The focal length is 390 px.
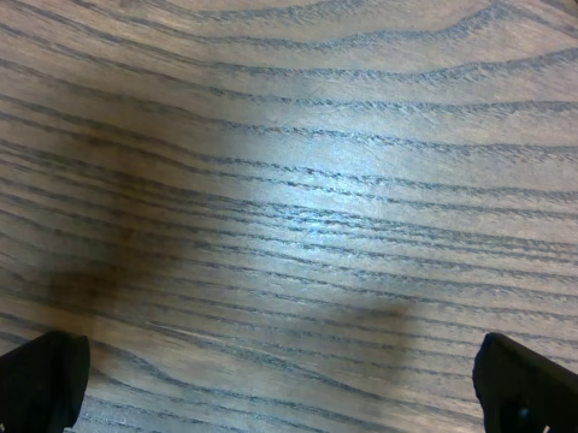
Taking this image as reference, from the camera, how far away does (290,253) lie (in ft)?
0.379

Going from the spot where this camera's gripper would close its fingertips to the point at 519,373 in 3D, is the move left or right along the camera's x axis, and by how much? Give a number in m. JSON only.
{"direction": "right", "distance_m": 0.052}

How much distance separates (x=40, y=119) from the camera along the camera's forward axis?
0.101 metres

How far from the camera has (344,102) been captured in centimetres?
11.6

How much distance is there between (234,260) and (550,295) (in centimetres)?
10.4

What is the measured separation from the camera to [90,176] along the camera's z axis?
0.105 meters

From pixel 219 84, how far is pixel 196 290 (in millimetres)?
59

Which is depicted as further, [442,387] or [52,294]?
[442,387]

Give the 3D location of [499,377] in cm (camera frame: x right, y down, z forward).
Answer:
(4.5, 3.5, 8.6)

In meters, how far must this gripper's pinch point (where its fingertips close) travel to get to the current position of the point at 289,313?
0.023

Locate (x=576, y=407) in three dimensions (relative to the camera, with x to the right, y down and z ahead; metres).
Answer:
(0.047, 0.031, 0.066)

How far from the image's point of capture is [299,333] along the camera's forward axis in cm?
11.7

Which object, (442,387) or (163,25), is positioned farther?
(442,387)

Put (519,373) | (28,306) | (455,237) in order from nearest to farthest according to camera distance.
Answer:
(519,373)
(28,306)
(455,237)

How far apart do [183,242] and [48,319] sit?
0.043 metres

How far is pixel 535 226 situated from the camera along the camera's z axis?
0.425ft

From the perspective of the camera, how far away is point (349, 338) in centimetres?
12.0

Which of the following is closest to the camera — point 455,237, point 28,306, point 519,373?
point 519,373

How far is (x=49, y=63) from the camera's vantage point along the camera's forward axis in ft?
0.327

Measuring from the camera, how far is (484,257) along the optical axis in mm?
127

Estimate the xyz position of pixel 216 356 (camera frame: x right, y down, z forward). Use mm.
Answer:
(-21, 41, 113)

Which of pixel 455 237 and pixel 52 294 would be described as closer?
pixel 52 294

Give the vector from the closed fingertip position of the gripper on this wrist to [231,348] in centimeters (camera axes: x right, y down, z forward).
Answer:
(-1.0, 0.5, 1.9)

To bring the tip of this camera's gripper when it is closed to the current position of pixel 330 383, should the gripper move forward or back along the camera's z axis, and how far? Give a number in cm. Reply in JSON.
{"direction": "forward", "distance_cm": 2.4}

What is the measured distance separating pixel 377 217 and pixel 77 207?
0.086 meters

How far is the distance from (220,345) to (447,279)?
0.072 m

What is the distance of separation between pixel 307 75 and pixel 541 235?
91 mm
